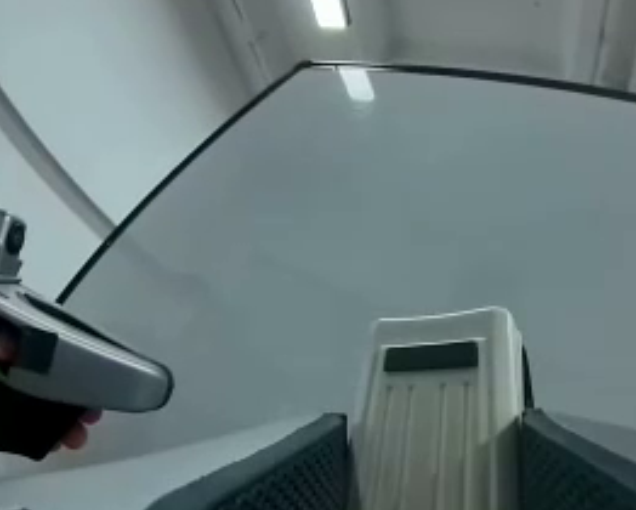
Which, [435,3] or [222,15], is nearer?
[435,3]

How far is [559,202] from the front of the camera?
279mm

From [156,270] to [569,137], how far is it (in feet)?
1.61

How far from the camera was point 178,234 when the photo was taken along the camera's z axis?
46.6cm

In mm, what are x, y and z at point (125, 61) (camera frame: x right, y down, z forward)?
(-1239, -1116, 2112)

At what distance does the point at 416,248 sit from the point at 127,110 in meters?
2.49

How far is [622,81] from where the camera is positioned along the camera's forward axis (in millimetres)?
1410

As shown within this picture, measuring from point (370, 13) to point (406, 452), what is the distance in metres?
2.52

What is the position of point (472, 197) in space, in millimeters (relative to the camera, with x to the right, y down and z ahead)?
(143, -54, 323)

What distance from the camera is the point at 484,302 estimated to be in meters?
0.26

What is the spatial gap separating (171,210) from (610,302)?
0.51 meters

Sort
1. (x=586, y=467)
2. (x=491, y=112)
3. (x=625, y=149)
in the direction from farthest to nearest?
(x=491, y=112), (x=625, y=149), (x=586, y=467)

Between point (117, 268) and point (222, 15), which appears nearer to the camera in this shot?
point (117, 268)

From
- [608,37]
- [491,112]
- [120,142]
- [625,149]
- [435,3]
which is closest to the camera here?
[625,149]

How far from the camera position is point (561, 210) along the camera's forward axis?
0.27 m

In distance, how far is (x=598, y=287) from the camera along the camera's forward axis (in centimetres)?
22.2

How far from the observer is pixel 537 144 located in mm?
331

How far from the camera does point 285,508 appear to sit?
82mm

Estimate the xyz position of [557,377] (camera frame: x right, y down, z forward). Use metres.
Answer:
(0.154, 0.087, 0.204)

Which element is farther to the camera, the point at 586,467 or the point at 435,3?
the point at 435,3

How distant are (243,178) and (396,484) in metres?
0.44

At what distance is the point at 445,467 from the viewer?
0.303ft

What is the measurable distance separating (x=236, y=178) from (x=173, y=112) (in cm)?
234.0
